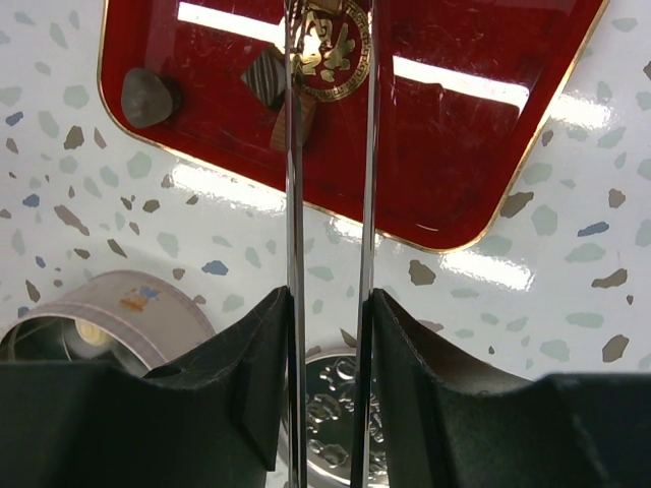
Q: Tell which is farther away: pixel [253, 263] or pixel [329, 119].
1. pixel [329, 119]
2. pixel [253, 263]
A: 2.
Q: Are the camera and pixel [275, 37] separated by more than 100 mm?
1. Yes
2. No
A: 1.
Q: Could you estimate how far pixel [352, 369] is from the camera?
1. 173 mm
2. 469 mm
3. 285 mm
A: 3.
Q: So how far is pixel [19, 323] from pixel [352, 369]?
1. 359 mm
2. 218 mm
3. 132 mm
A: 2.
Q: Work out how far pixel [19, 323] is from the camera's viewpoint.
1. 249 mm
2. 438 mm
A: 1.
